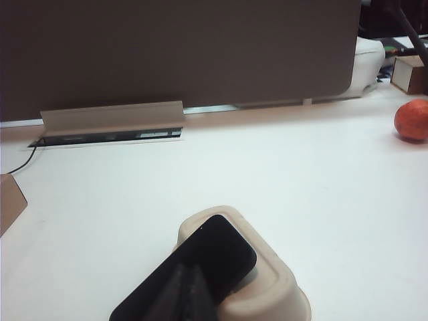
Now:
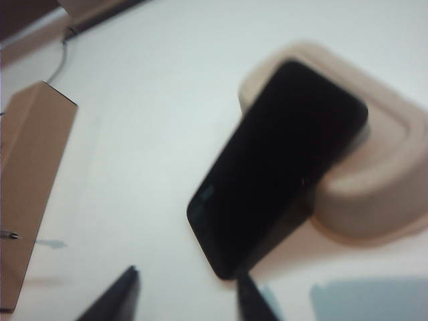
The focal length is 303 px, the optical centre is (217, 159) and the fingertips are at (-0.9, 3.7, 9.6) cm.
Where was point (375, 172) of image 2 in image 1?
[256, 301]
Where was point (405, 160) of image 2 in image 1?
[273, 296]
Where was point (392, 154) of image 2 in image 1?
[267, 291]
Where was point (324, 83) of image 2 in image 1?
[235, 233]
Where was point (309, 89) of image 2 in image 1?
[226, 235]
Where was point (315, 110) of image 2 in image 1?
[227, 249]
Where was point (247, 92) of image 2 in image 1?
[186, 228]
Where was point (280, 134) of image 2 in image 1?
[203, 261]
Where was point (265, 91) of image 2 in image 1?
[199, 229]
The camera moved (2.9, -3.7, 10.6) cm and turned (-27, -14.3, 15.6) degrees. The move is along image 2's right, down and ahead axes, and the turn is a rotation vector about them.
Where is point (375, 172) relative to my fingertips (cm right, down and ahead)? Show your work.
Match in image 1: (256, 301)
Lens distortion: small
With the camera's turn undone = (256, 301) rotated by (27, 14.3, -15.6) degrees = (348, 129)
Parallax in y = 129 - 172 = -43 px
Pixels from centre = 129 - 159 = -30 px
Depth = (focal length * move down - pixels from centre * move ahead) / parallax = (303 * (-3.7) - (-30) * 10.6) / (-43) = (-1121.1 - (-318)) / (-43) = -803.1 / (-43) = 18.7 cm
Right of the camera ≈ 9.6 cm
Down from the camera ≈ 0.8 cm
From the fingertips = (right, down, depth) - fingertips = (9.6, 0.8, 18.7) - (-0.9, 3.7, 9.6) = (10.5, -2.9, 9.1) cm
Between the fingers? no
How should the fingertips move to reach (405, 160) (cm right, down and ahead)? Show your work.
Match in image 1: (273, 296)
Lens distortion: small
With the camera's turn undone = (273, 296) rotated by (27, 14.3, -15.6) degrees = (366, 120)
Parallax in y = 120 - 160 = -40 px
Pixels from centre = 120 - 159 = -39 px
Depth = (focal length * move down - pixels from centre * move ahead) / parallax = (303 * (-3.7) - (-39) * 10.6) / (-40) = (-1121.1 - (-413.4)) / (-40) = -707.7 / (-40) = 17.7 cm
Right of the camera = (x - centre x) * depth / focal length = (405 - 217) * 17.7 / 303 = 11.0 cm
Down from the camera = (y - centre y) * depth / focal length = (160 - 159) * 17.7 / 303 = 0.1 cm
From the fingertips = (right, down, depth) - fingertips = (11.0, 0.1, 17.7) - (-0.9, 3.7, 9.6) = (11.9, -3.6, 8.1) cm
Between the fingers? no
